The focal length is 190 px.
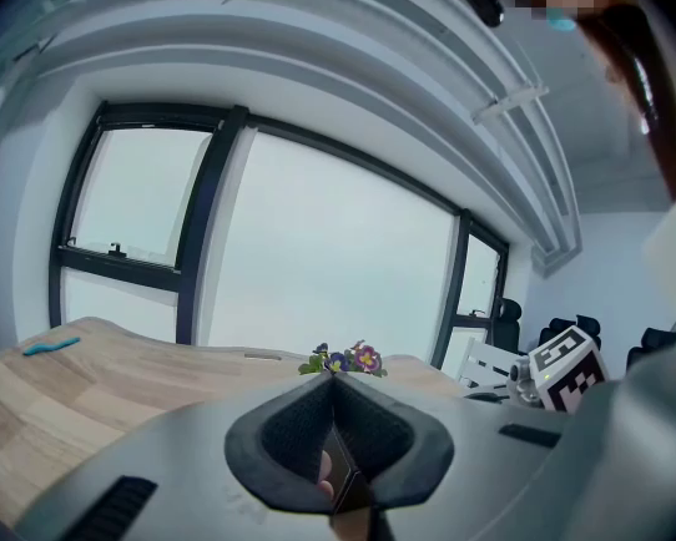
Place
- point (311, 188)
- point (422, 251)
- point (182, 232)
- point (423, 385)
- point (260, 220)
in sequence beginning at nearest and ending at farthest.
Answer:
point (423, 385) → point (182, 232) → point (260, 220) → point (311, 188) → point (422, 251)

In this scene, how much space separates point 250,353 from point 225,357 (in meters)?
0.087

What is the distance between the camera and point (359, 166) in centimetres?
106.1

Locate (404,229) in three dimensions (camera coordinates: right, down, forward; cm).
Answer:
(43.8, -26.9, 119.9)

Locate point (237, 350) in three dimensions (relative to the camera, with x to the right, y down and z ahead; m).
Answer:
(-0.325, 0.260, 0.529)

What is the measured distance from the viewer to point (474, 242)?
1.473 m

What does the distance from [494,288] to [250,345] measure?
227.3 cm

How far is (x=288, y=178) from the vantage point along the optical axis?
36.09 inches

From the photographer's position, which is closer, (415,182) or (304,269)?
(304,269)

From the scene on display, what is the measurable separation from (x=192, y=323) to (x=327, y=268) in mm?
714

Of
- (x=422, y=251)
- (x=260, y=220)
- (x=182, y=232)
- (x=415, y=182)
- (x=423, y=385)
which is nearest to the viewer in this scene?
(x=423, y=385)

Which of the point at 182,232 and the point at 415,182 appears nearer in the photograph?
the point at 182,232

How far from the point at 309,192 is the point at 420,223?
2.588 feet

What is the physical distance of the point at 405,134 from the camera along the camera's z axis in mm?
780

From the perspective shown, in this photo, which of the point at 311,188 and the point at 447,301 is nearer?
the point at 311,188

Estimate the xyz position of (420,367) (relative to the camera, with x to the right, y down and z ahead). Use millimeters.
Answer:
(353, 401, 699)

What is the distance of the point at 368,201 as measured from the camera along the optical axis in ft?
3.584

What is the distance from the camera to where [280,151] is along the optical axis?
89.0 centimetres

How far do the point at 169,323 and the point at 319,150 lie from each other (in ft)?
3.905

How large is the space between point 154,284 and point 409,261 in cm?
144.1

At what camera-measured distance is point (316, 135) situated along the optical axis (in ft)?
2.967

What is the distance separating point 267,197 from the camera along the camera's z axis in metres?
0.881

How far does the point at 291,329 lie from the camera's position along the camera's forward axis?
946 millimetres
